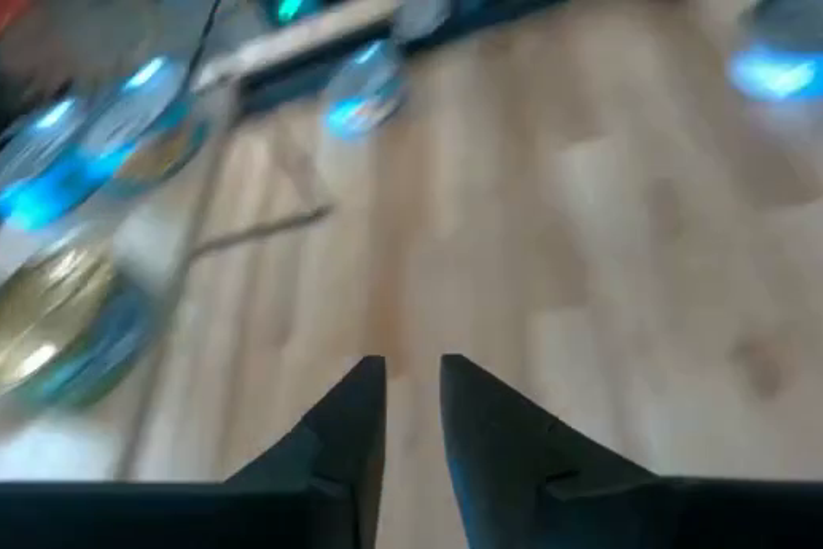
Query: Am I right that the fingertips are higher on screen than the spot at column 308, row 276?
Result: No.
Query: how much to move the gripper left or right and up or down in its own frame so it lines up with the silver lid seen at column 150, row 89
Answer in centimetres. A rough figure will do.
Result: Aligning the claw with the silver lid seen at column 150, row 89 in the gripper frame takes 15 cm left and 6 cm up.
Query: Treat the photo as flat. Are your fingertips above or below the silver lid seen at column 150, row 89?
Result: The fingertips appear below the silver lid seen at column 150, row 89 in the photo.
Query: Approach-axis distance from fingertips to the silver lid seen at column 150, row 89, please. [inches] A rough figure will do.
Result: 10 in in the pointing direction.
